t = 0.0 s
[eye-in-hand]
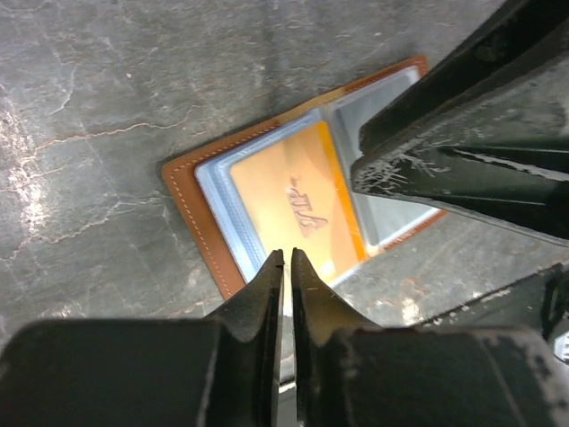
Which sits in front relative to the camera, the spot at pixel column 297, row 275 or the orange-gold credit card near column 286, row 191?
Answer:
spot at pixel column 297, row 275
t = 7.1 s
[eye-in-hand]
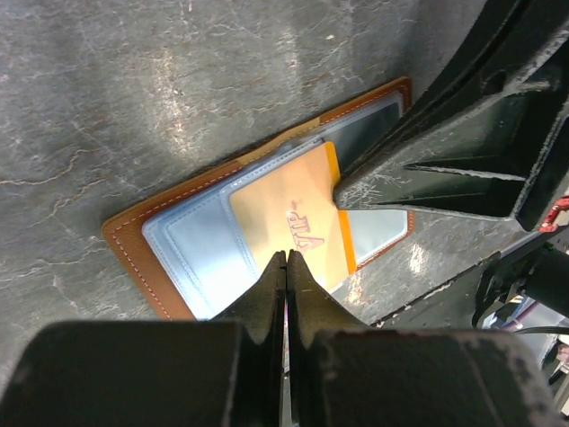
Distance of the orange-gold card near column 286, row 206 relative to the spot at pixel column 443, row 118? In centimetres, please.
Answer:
7.5
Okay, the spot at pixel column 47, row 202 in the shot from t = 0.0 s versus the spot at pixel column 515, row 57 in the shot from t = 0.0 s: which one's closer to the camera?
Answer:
spot at pixel column 515, row 57 in the shot from t = 0.0 s
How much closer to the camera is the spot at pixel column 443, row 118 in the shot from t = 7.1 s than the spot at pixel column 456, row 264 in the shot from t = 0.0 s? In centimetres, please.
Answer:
12.9
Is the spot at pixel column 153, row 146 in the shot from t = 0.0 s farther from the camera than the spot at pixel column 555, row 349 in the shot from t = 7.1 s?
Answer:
no
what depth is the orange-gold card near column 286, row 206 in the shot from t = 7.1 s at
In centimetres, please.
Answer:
16.3
